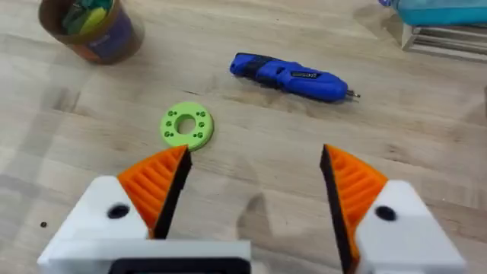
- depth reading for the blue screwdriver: 0.472 m
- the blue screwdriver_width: 0.049 m
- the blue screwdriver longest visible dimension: 0.233 m
